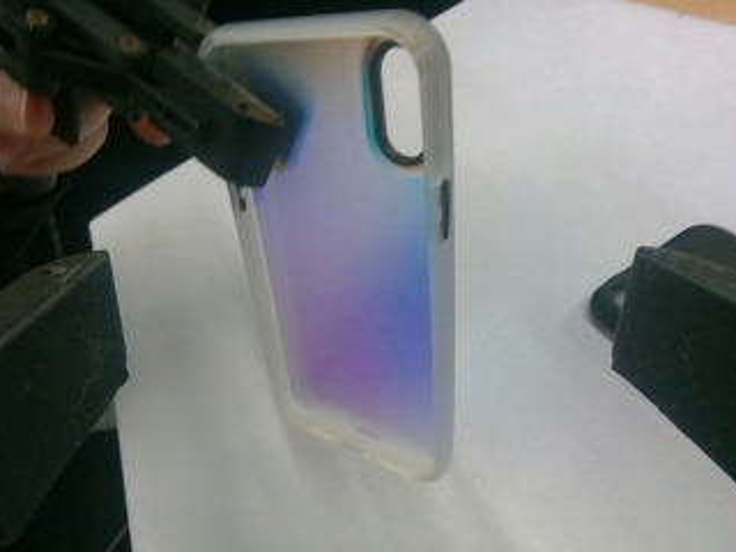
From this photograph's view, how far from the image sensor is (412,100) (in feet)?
1.32

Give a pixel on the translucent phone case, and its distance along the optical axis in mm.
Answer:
(359, 244), 146 mm

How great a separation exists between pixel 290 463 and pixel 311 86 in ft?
0.63

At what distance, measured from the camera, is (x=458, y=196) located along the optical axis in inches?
13.43

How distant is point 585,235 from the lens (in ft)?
0.95

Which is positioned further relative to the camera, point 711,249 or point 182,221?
point 182,221

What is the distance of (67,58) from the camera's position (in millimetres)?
125

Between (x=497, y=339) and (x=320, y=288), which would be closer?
(x=320, y=288)

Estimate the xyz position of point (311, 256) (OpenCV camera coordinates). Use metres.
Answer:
(-0.018, -0.006, 0.159)

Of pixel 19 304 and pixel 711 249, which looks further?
pixel 711 249

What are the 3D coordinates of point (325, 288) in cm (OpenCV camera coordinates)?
(-1.4, 0.4, 16.5)

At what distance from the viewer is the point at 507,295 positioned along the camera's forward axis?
279 mm

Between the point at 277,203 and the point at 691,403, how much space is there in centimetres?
11.7

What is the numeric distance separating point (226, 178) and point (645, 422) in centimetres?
19.6

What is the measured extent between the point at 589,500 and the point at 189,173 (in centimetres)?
42.5

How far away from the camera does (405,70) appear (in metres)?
0.43

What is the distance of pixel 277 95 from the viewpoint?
137 millimetres

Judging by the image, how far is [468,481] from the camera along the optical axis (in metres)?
0.22
